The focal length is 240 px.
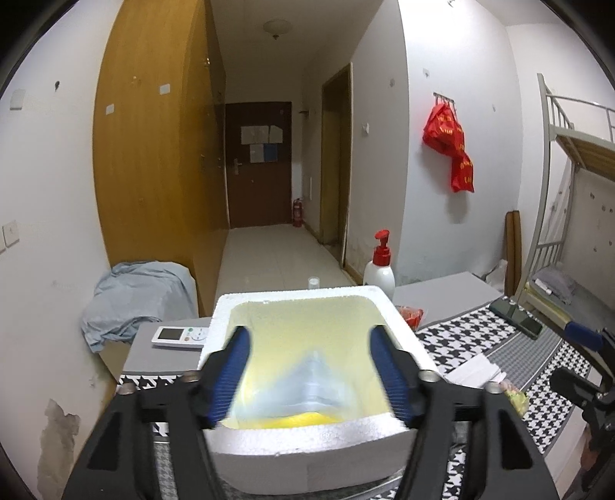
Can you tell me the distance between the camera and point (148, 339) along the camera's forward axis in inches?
14.92

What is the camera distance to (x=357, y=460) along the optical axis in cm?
11.7

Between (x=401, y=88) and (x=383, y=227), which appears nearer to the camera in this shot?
(x=401, y=88)

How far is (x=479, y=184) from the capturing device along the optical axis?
1415 millimetres

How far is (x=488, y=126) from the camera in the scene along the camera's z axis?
1220 millimetres

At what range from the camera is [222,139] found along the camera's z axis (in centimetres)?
296.8

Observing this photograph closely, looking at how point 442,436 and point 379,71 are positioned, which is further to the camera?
point 379,71

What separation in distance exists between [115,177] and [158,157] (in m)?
0.296

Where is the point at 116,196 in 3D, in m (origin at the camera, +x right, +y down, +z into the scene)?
(-1.088, -0.402, 0.959)

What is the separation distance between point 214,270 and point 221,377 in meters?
2.080

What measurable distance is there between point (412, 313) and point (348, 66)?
2.223 m

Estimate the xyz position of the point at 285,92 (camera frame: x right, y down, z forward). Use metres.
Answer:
(-0.368, -2.752, 2.965)

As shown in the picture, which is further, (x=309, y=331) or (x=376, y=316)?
(x=309, y=331)

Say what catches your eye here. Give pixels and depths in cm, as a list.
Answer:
- remote (179, 337): 37.5 cm
- white foam box (308, 458): 10.2 cm

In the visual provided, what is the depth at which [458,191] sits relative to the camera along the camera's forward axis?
1298 millimetres

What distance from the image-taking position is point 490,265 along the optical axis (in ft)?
6.020

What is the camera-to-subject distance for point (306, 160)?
3218 mm

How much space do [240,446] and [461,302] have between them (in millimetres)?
580
